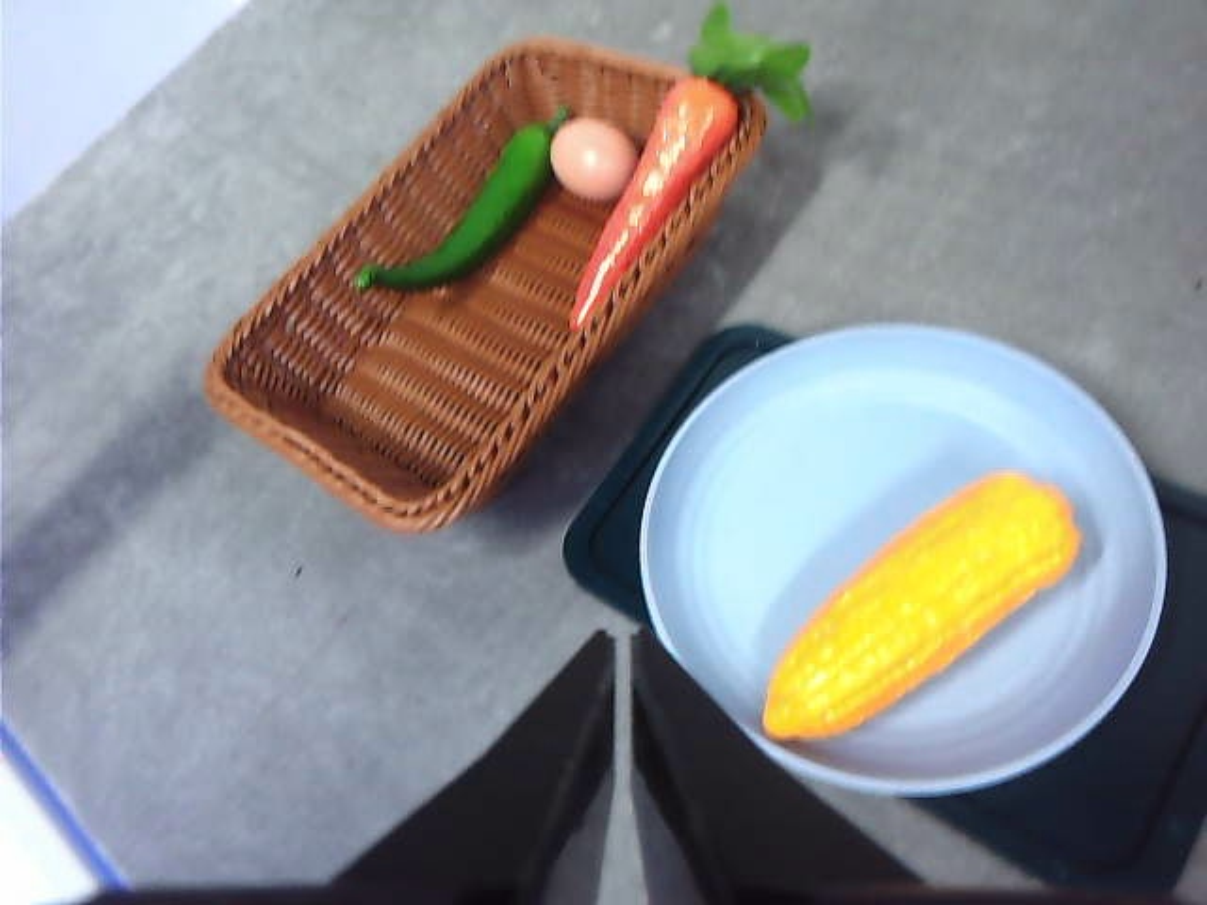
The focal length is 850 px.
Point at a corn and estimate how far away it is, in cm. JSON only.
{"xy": [1000, 542], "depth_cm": 30.7}
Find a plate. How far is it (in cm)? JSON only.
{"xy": [832, 442], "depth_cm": 39.8}
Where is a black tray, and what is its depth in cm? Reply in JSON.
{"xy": [1107, 815], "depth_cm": 29.9}
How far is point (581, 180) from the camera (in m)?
0.489
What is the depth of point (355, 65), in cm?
69.6
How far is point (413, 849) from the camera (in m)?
0.069
